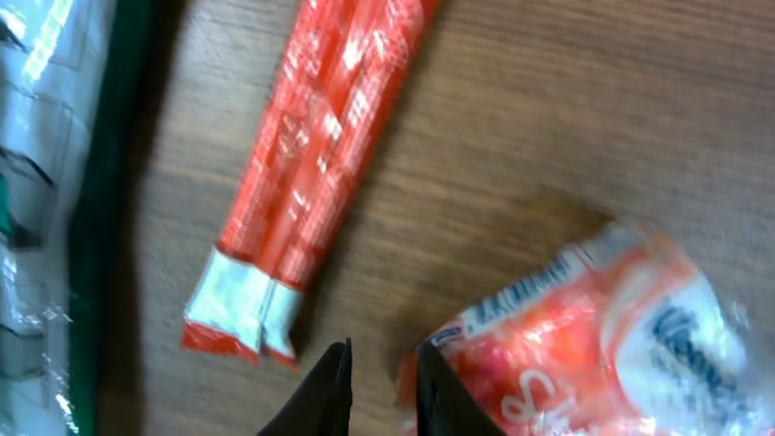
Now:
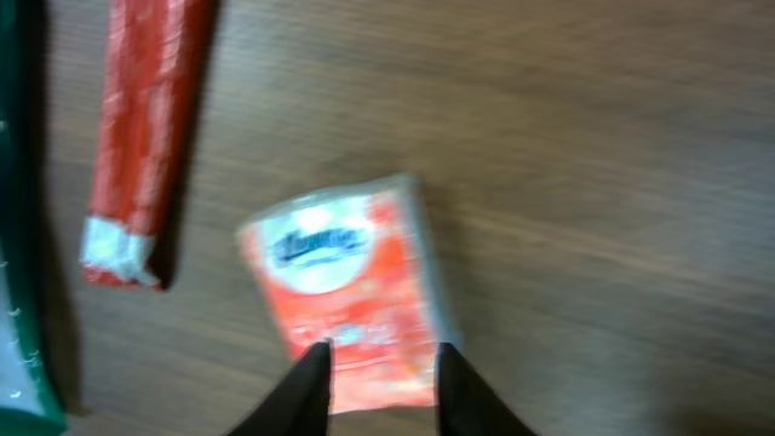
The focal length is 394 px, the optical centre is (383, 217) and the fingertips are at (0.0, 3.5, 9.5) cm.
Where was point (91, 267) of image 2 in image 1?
[202, 327]
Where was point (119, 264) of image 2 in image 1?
[248, 327]
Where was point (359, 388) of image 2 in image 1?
out of view
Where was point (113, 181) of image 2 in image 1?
[264, 202]
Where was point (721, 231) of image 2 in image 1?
out of view
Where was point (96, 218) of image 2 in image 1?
[226, 257]
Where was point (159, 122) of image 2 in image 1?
[353, 126]
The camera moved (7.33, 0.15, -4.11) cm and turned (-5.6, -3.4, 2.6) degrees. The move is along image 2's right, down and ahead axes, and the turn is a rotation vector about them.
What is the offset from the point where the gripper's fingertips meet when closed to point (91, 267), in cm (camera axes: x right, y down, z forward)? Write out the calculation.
Match in image 1: (202, 327)
Lens distortion: small
Corrected for the turn = (202, 327) rotated by (5.6, 3.4, -2.6) degrees = (237, 291)
Shift in x = 237 - 91 = 146 px
Pixels from centre = 237 - 383 = -146 px
Depth = (focal length * move right - pixels from centre * move ahead) / shift = (394 * 7.33 - (-146) * (-4.11)) / 146 = (2888.02 - 600.06) / 146 = 2287.96 / 146 = 15.7 cm
Right of the camera ~ -11.8 cm
Down from the camera ~ 2.0 cm
Offset = (right, down, depth) - fingertips = (-11.8, 2.0, 15.7) - (0.0, 3.5, 9.5) = (-11.8, -1.5, 6.2) cm
Between the fingers? no
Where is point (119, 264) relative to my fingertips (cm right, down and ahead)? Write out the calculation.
Match in image 1: (248, 327)
Lens distortion: small
Corrected for the turn = (248, 327) rotated by (5.6, 3.4, -2.6) degrees = (280, 290)
Shift in x = 280 - 119 = 161 px
Pixels from centre = 280 - 383 = -103 px
Depth = (focal length * move right - pixels from centre * move ahead) / shift = (394 * 7.33 - (-103) * (-4.11)) / 161 = (2888.02 - 423.33) / 161 = 2464.69 / 161 = 15.3 cm
Right of the camera ~ -10.4 cm
Down from the camera ~ 1.9 cm
Offset = (right, down, depth) - fingertips = (-10.4, 1.9, 15.3) - (0.0, 3.5, 9.5) = (-10.4, -1.6, 5.8) cm
Between the fingers? no
